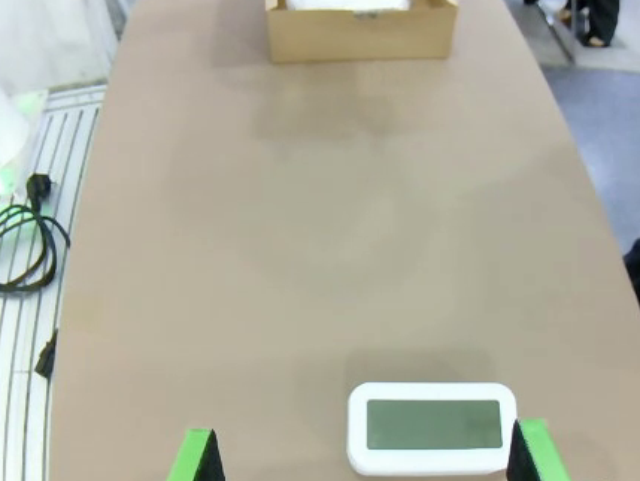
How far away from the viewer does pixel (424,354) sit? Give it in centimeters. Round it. 48 cm
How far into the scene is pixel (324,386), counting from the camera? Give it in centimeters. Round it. 47 cm
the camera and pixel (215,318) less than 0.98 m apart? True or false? true
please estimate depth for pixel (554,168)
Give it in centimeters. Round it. 60 cm
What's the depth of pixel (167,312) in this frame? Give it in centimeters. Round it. 51 cm
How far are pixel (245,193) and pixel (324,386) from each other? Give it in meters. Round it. 0.23 m
